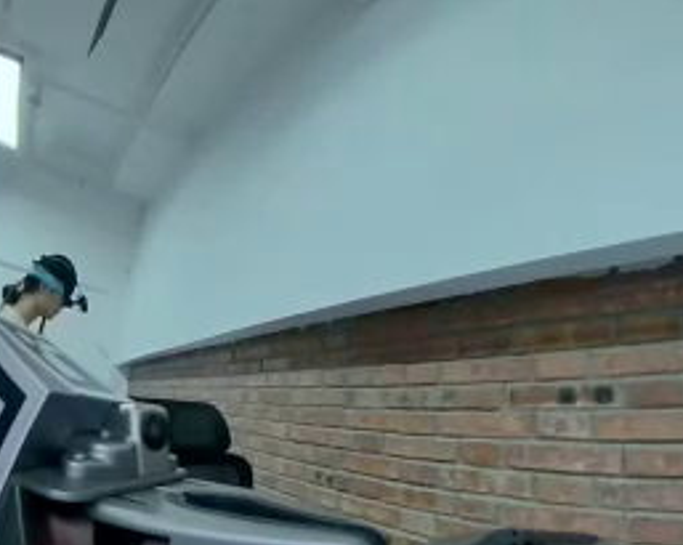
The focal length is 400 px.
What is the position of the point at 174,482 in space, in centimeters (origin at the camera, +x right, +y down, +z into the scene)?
(-9.2, 10.1, 20.1)

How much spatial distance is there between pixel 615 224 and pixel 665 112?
216 mm

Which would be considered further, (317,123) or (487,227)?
(317,123)

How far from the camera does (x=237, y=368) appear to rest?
1.80 m

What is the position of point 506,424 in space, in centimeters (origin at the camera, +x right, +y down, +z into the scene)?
(30.4, 29.6, 69.9)

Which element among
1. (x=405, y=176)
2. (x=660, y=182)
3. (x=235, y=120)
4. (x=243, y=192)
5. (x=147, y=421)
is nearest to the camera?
(x=147, y=421)

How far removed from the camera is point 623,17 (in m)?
0.61

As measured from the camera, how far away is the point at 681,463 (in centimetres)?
41.3

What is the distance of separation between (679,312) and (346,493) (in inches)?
37.10

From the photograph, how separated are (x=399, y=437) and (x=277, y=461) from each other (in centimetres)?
61.8

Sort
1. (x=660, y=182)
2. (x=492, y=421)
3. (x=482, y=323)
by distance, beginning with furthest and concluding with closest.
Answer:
(x=482, y=323) → (x=492, y=421) → (x=660, y=182)

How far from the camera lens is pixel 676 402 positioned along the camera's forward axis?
1.478ft

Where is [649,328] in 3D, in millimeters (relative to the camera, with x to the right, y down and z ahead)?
(496, 83, 521)

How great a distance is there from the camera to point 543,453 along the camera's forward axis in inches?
24.28

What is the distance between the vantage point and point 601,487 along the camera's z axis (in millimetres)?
507

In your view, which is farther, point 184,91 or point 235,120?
point 184,91

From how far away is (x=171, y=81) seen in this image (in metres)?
2.93

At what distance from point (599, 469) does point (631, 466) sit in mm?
58

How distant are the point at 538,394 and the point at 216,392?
1638 mm

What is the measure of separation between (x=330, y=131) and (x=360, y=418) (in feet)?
2.99

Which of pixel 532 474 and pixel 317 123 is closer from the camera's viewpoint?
pixel 532 474

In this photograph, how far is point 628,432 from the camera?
501 millimetres

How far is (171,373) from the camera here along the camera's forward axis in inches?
104.77
